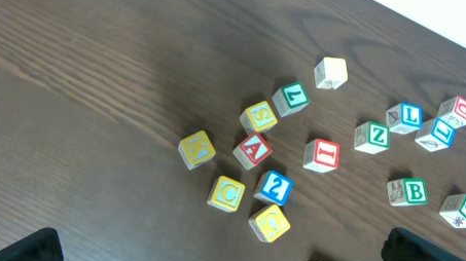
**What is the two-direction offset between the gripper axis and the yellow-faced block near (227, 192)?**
Move 0.9 centimetres right and 14.4 centimetres down.

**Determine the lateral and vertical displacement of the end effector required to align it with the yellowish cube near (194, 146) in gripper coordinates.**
Move 2.6 centimetres left and 10.4 centimetres down.

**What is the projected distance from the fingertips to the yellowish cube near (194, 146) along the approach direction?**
24.8 centimetres from the fingertips.

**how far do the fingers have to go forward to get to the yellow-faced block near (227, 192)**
About 21.9 centimetres, forward only.

